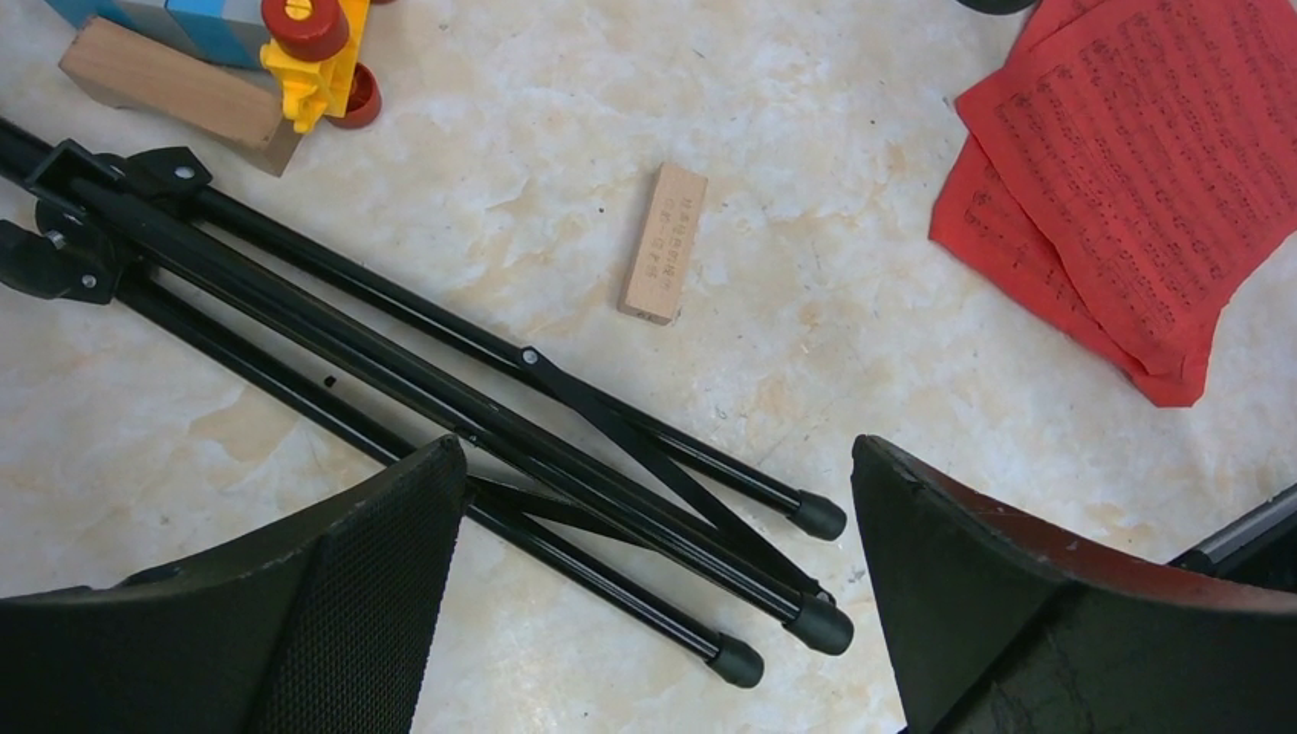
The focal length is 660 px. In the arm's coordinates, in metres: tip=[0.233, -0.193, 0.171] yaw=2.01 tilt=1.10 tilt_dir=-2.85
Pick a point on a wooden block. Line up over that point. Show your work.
Wooden block: pixel (659, 266)
Spot straight below the gripper: (583, 474)
Gap right in the image ≈ 0.040 m
Gap up in the image ≈ 0.099 m
Image right, in the arm's axes = (cos(yaw), sin(yaw)) = (cos(2.01), sin(2.01)) = (-0.425, 0.905)
Image up, in the arm's axes = (-sin(yaw), cos(yaw)) = (-0.905, -0.425)
Move = gap right · image right + gap up · image up = 0.040 · (-0.425, 0.905) + 0.099 · (-0.905, -0.425) = (-0.107, -0.006) m
Goal = tip + move = (0.233, -0.193) + (-0.107, -0.006) = (0.126, -0.199) m
Length of the move = √((-0.107)² + (-0.006)²) = 0.107 m
Lined up to begin with (within 0.02 m)? 0.107 ≥ 0.02, so no
